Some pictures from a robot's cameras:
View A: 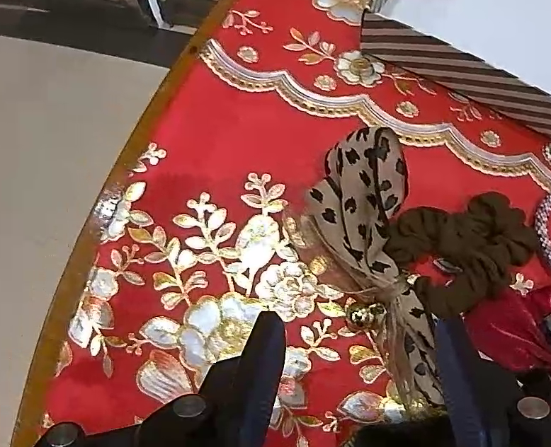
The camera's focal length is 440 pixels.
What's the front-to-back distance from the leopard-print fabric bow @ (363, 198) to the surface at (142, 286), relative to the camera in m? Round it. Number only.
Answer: 0.03
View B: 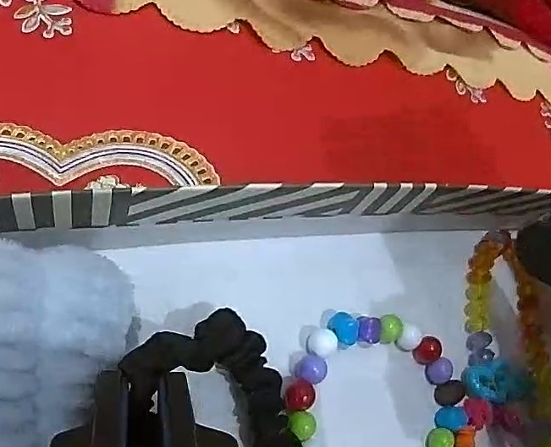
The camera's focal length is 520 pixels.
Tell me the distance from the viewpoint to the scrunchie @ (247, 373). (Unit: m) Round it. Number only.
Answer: 0.15
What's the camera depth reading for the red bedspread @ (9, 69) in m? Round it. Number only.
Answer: 0.17
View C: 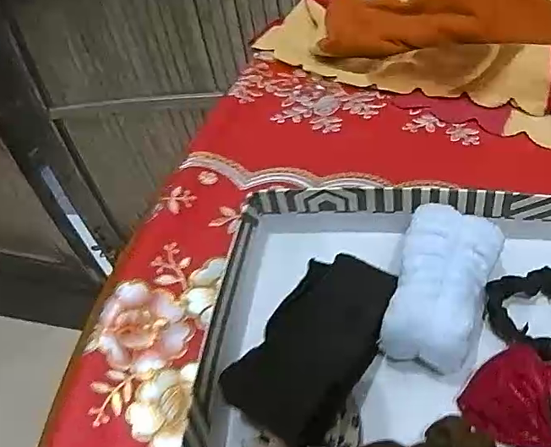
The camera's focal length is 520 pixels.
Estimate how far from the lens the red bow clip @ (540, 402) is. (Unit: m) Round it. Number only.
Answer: 0.20
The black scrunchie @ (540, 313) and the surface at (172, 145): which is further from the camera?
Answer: surface at (172, 145)
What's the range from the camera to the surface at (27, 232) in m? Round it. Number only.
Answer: 1.31
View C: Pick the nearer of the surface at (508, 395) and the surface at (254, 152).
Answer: surface at (508, 395)
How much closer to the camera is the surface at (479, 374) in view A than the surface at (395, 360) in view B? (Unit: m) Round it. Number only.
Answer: 0.09
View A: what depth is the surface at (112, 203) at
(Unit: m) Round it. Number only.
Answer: 0.22
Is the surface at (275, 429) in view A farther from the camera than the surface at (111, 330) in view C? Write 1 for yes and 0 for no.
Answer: 0
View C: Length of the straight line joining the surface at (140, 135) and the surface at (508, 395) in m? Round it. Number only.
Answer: 0.93
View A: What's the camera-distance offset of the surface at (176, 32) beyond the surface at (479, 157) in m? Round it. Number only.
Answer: 1.09
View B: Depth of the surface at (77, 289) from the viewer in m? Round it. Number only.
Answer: 0.11
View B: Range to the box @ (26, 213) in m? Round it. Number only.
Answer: 0.12
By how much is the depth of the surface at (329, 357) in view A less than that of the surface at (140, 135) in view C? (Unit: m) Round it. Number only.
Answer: 0.82
